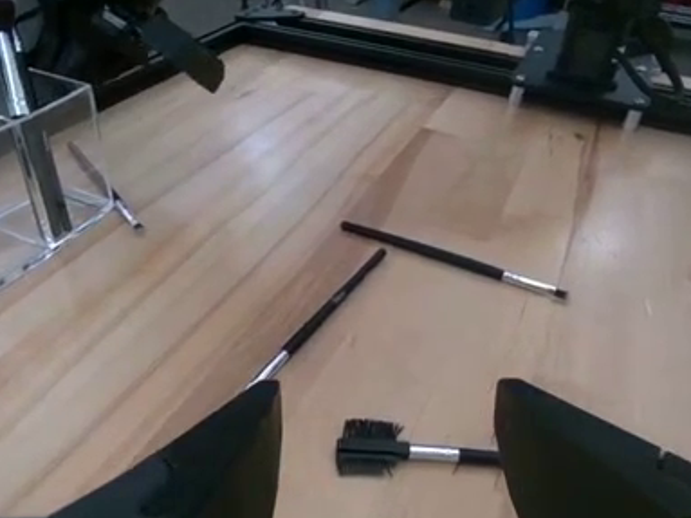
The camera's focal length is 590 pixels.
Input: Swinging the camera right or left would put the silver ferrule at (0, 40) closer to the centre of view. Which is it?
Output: Left
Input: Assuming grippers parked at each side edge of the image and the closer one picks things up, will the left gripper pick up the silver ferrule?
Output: Yes
